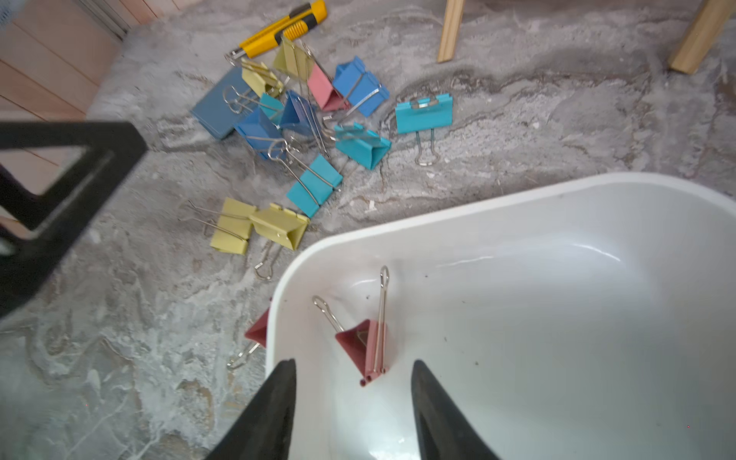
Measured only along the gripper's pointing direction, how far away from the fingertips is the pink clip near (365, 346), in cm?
5.3 centimeters

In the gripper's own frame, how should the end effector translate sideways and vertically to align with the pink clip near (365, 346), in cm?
right: 0.7 centimeters, then down: 5.0 centimeters

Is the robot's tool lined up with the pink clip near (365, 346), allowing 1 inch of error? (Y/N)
N

